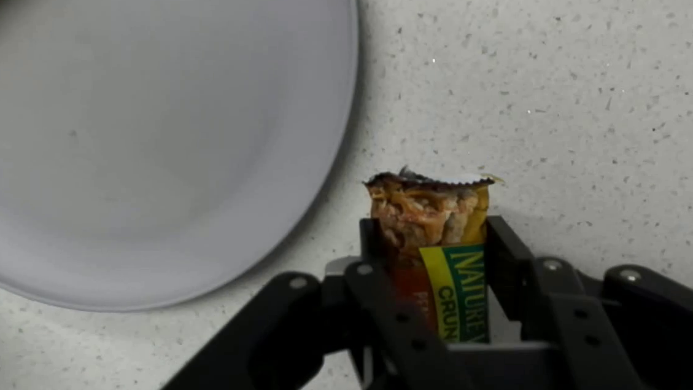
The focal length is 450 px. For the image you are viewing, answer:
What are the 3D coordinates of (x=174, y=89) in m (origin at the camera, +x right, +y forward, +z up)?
(-0.083, 0.218, 0.051)

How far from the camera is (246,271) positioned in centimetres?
22.2

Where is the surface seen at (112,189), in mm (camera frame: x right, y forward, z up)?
(-121, 234, 3)

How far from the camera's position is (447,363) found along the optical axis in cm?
8.0

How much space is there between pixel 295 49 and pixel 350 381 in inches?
6.96

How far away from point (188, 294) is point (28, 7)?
158 millimetres

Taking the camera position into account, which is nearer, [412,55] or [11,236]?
[412,55]

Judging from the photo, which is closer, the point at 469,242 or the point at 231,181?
the point at 469,242

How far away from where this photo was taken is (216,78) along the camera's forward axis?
21.4 cm

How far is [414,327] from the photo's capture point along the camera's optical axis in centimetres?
9.3

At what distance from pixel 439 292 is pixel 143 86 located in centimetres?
17.0

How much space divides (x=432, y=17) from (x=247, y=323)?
15.8cm

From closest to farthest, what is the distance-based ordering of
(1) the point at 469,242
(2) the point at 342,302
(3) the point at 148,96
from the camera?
1. (2) the point at 342,302
2. (1) the point at 469,242
3. (3) the point at 148,96

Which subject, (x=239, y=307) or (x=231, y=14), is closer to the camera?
(x=231, y=14)

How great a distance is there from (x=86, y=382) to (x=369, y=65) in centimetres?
24.4

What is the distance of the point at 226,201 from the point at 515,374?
172mm

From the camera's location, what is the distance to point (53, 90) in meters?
0.224

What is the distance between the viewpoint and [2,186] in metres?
0.239

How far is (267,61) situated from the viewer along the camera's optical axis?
209mm

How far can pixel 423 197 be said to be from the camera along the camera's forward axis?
0.504 feet

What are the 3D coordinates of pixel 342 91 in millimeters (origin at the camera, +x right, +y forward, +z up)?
(-2, 201, 47)

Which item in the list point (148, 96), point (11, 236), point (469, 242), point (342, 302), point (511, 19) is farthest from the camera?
point (11, 236)

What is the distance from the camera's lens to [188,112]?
0.721 feet
